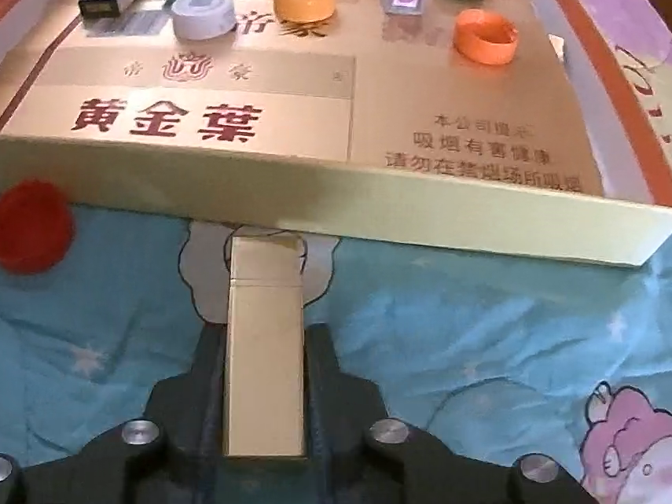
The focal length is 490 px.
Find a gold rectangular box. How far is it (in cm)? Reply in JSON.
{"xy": [263, 280], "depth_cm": 12.0}
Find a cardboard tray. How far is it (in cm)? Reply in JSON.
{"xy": [278, 196], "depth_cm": 13.7}
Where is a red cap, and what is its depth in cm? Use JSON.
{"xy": [29, 226], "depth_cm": 14.6}
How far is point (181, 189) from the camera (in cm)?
14.2
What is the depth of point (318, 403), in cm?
8.9
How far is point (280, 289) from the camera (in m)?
0.119
